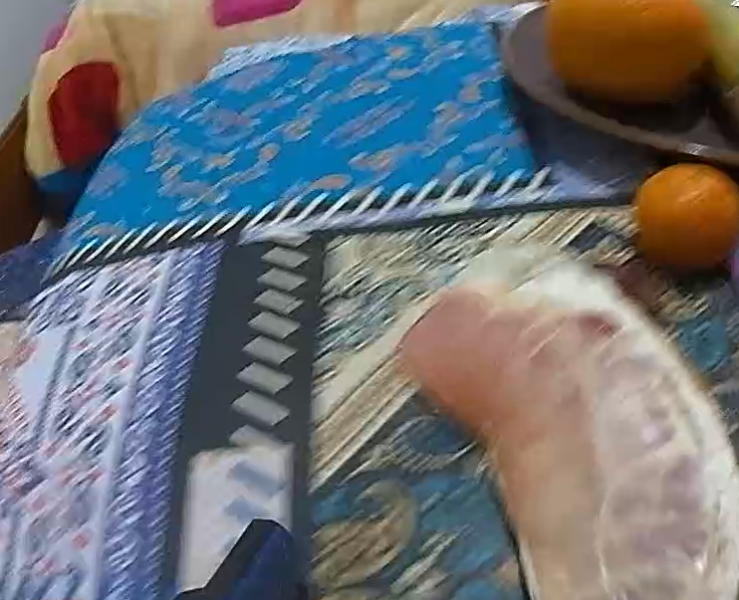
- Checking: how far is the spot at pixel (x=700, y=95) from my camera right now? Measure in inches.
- 8.9 in.
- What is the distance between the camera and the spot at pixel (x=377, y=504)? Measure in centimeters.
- 13.4 cm.
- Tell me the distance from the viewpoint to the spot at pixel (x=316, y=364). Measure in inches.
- 6.6 in.
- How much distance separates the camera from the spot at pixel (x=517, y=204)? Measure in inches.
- 8.0 in.
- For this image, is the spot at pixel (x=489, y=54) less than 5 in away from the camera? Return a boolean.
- False
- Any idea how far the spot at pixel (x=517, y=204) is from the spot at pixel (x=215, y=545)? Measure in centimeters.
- 14.2 cm.
